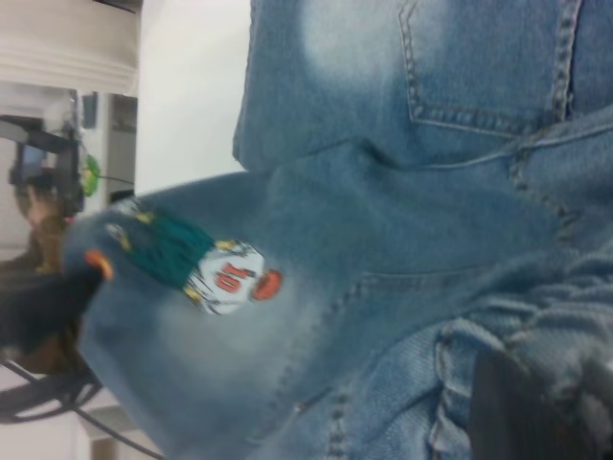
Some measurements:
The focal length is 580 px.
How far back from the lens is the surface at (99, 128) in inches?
65.2 inches

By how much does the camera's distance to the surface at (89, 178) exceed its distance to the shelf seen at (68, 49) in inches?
28.8 inches

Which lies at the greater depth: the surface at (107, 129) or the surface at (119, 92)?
the surface at (107, 129)

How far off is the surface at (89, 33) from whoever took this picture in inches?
38.2 inches

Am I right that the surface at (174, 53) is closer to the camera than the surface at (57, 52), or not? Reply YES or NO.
YES

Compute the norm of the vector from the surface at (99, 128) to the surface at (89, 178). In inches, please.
5.7 inches

